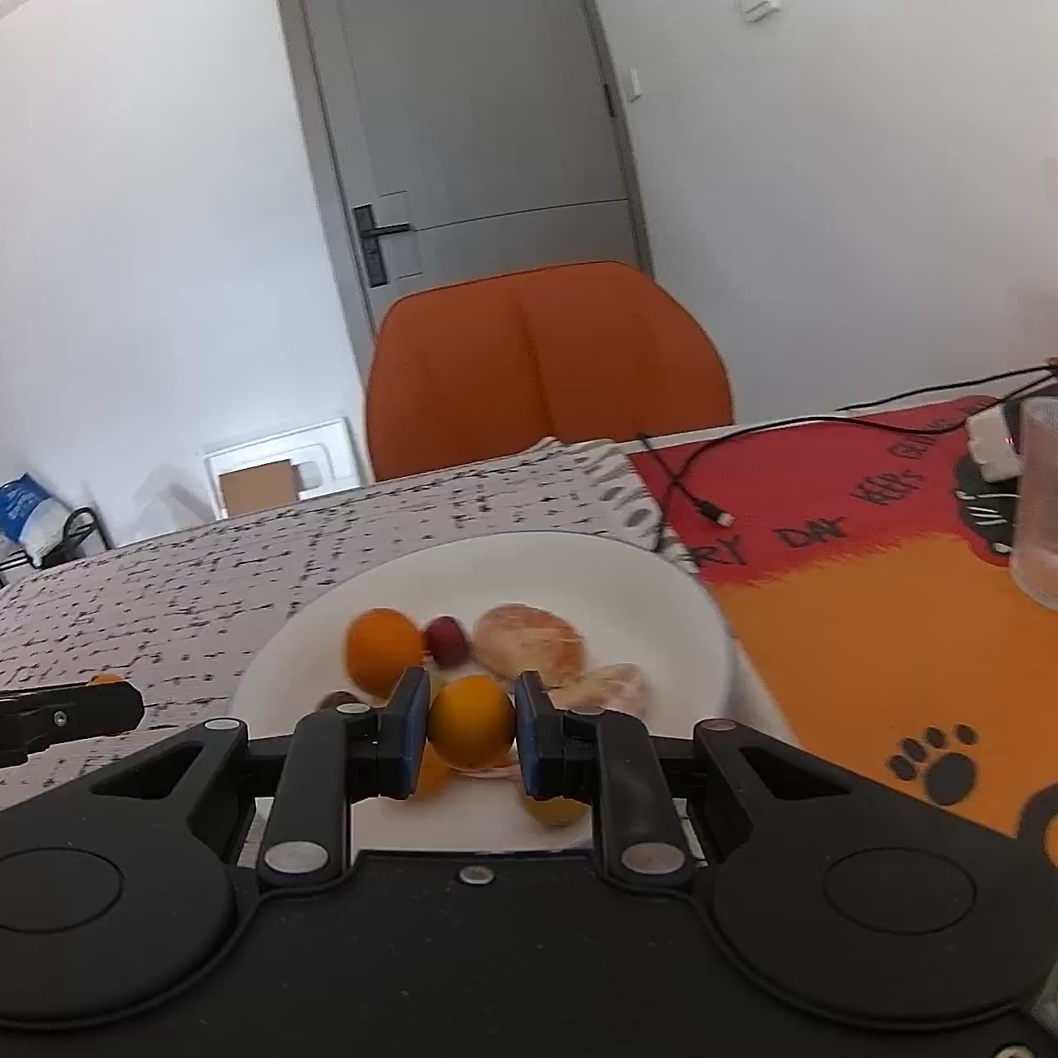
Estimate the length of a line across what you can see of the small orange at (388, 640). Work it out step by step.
Physical span ~ 3.6 cm
Opposite edges: (350, 677), (409, 621)
Span in the image = sqrt((409 - 350)**2 + (677 - 621)**2) = 81 px
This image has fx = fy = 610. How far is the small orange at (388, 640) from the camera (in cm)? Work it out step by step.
Distance = focal length * physical span / span in the image = 610 * 3.6 / 81 = 27.1 cm
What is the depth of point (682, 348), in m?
0.732
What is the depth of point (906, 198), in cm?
55.2
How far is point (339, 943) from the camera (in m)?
0.045
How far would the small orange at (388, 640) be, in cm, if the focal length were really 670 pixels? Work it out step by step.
Distance = focal length * physical span / span in the image = 670 * 3.6 / 81 = 29.8 cm
